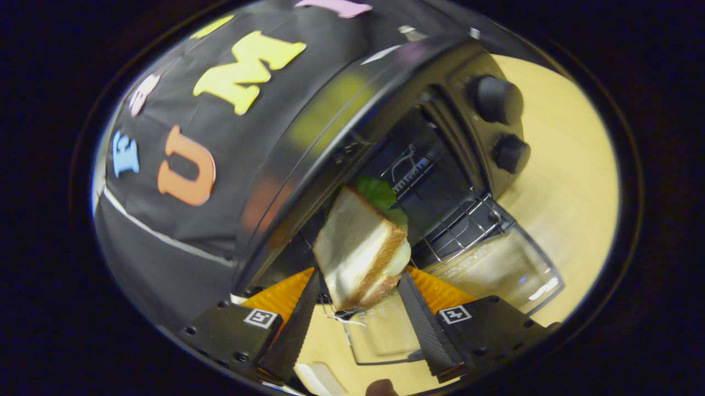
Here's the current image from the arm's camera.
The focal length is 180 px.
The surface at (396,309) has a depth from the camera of 19.6 cm.
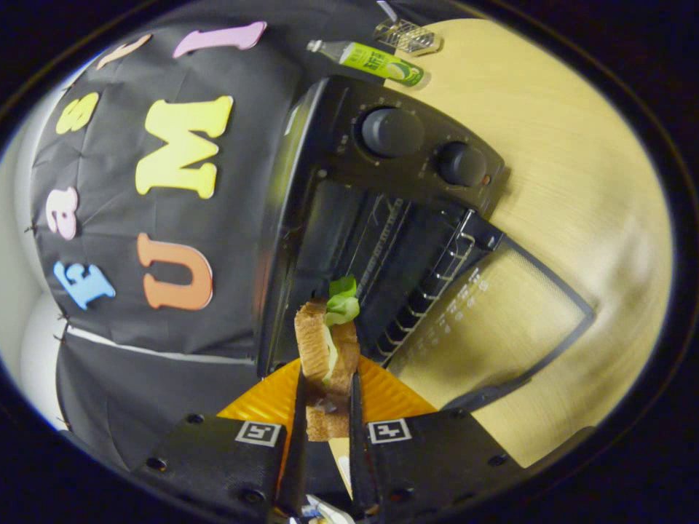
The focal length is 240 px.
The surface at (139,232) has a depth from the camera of 51.3 cm.
